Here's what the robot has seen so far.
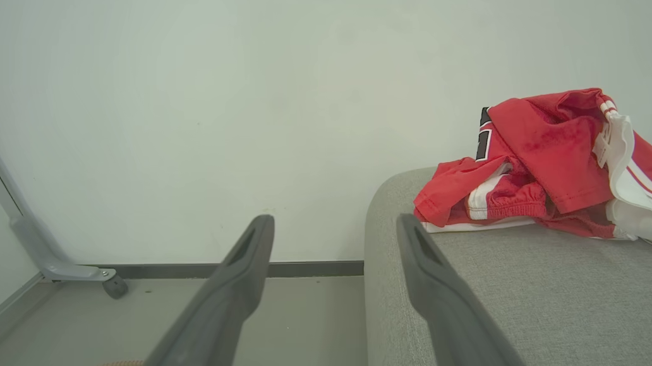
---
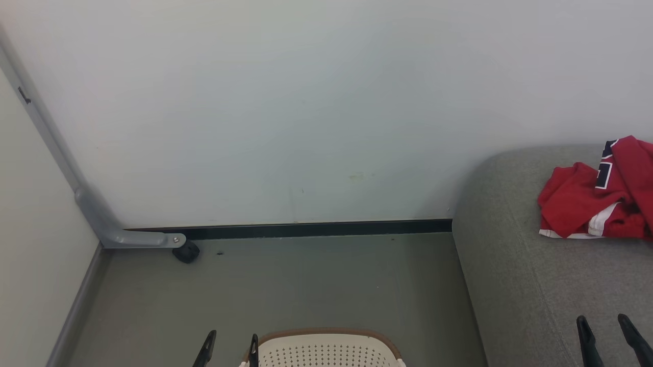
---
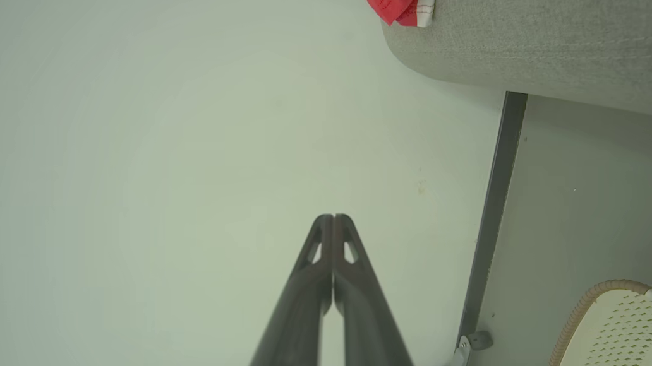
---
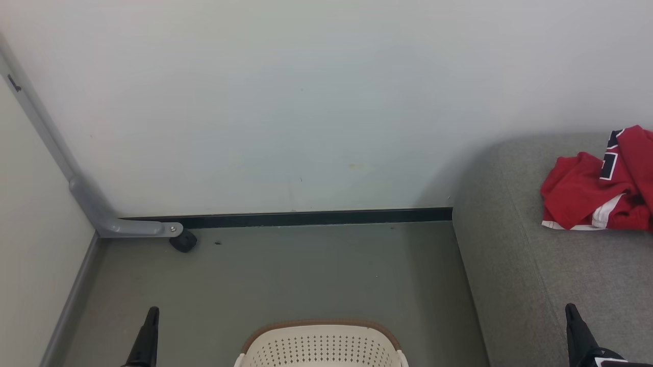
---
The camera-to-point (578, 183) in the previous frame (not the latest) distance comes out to 19.7 in.
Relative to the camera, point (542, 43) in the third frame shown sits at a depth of 7.1 in.
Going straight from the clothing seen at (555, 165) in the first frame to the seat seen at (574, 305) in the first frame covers 5.8 in.
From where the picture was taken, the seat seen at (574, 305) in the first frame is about 10.1 in away.
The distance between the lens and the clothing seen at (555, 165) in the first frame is 12.5 in.
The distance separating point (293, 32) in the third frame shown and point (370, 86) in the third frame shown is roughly 6.1 in.
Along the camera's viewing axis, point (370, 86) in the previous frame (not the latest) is 22.6 in out.
